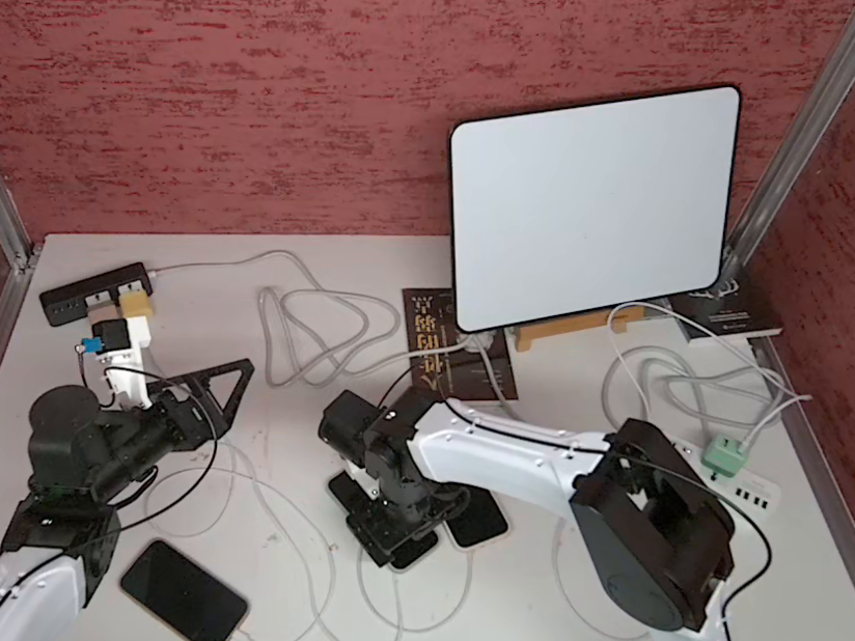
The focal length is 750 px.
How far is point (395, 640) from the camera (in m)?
0.84
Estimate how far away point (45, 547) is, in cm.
60.6
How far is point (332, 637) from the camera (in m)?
0.85
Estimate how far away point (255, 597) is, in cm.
87.5
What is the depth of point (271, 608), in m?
0.87
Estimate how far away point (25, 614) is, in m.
0.53
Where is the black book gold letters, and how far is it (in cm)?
(476, 369), 106.9 cm
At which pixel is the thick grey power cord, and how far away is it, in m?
(271, 361), 1.094 m
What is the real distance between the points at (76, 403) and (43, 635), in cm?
18.3
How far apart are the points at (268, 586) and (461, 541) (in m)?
0.23
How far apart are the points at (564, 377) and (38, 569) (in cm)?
74.9
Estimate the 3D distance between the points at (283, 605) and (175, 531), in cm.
16.3
